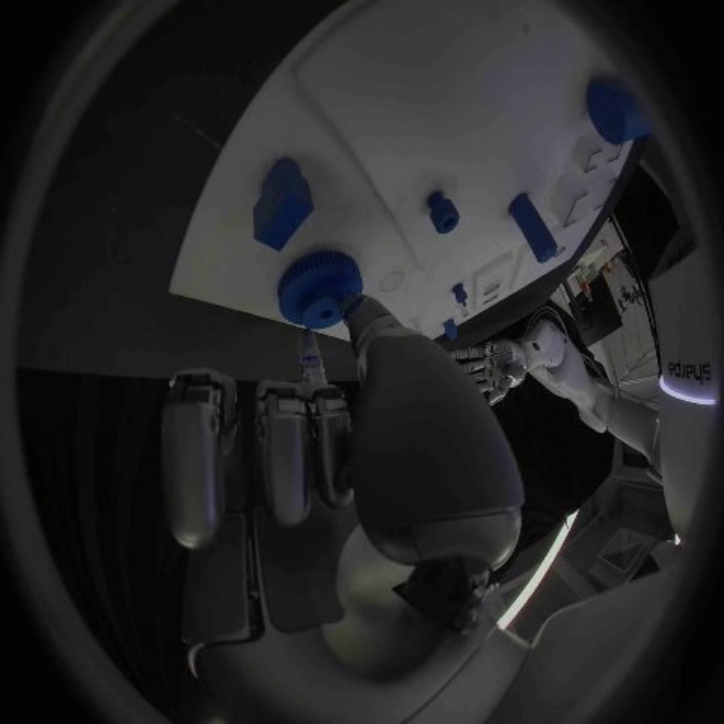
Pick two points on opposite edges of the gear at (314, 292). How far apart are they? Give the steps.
Physical size ≈ 5.2 cm
Edge pixels: (294, 321), (343, 254)
Size in pixels = √((343 − 294)² + (321 − 254)²) = 83 px
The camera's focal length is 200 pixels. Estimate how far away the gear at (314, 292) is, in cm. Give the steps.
Depth = focal length × physical size ÷ size in pixels = 200 × 5.2 ÷ 83 = 12.5 cm
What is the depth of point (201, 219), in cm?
6.9
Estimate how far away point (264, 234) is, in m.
0.065
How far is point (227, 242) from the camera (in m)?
0.085
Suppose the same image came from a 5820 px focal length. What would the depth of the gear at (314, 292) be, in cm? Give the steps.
Depth = focal length × physical size ÷ size in pixels = 5820 × 5.2 ÷ 83 = 364.6 cm
